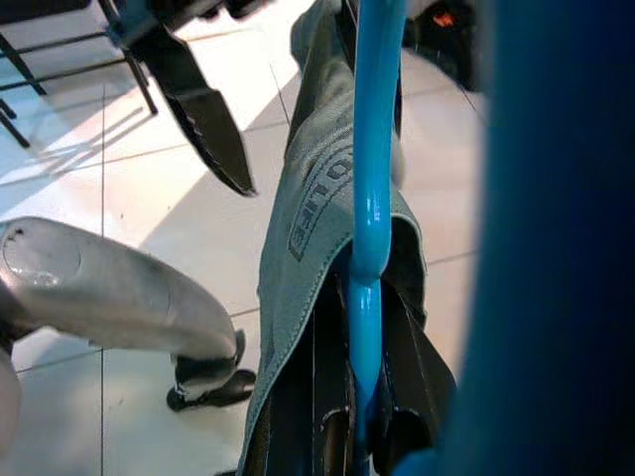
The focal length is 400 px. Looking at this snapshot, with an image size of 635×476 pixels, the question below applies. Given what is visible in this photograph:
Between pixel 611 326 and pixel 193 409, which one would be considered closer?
pixel 611 326

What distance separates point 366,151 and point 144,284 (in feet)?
1.184

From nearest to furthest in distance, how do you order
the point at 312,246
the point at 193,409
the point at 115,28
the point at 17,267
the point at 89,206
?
the point at 312,246
the point at 115,28
the point at 17,267
the point at 193,409
the point at 89,206

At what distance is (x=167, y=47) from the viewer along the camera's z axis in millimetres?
184

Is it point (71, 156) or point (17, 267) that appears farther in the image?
point (71, 156)

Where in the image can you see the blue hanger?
(365, 249)

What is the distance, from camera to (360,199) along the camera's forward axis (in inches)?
2.60

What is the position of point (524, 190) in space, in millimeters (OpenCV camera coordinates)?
(29, -6, 56)

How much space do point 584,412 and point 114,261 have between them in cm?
36.9

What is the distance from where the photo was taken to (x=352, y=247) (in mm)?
69

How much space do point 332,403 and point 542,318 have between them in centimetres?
3.4

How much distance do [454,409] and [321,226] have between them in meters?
0.044

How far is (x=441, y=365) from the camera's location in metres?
0.071

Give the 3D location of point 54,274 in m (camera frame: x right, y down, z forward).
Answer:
(-0.201, 0.033, 0.307)

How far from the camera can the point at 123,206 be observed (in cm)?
106.6

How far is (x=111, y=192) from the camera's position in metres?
1.104

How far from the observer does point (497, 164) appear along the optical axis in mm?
58

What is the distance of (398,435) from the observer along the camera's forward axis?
6.6 centimetres
